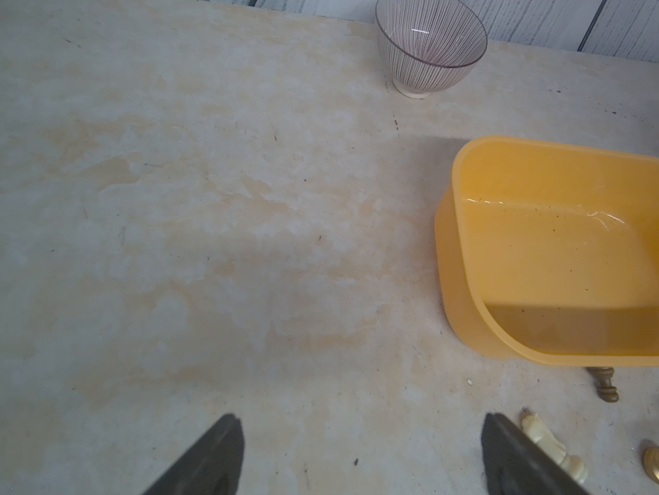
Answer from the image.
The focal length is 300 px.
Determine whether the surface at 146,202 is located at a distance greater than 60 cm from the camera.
no
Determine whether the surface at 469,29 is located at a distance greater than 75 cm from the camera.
no
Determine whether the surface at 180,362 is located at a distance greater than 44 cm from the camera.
no
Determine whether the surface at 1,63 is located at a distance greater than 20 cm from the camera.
yes
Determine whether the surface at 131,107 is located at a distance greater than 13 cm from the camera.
yes
